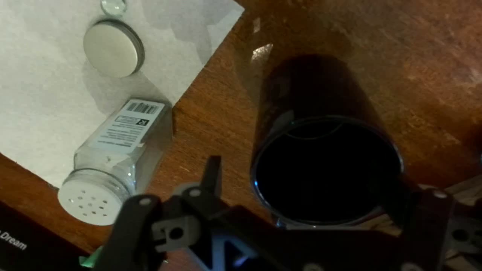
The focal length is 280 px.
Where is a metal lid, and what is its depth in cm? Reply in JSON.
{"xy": [111, 48], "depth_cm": 21.1}
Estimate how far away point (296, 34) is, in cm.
20.3
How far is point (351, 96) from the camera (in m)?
0.152
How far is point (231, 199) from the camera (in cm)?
30.9
